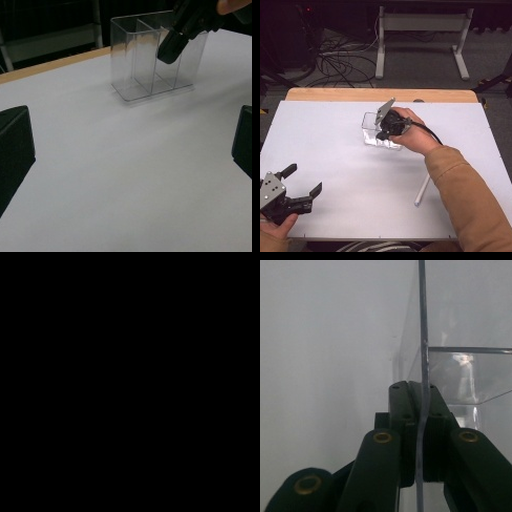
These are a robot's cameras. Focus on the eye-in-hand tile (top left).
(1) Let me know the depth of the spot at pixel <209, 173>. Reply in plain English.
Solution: 240 mm.
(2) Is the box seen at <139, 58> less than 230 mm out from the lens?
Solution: No.
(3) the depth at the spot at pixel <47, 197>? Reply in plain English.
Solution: The depth is 220 mm.
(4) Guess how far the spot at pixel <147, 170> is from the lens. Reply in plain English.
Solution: Looks like 245 mm.
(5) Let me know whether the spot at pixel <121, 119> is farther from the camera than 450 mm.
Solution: No.
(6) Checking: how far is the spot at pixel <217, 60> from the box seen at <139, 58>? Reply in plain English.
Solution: Somewhere around 248 mm.
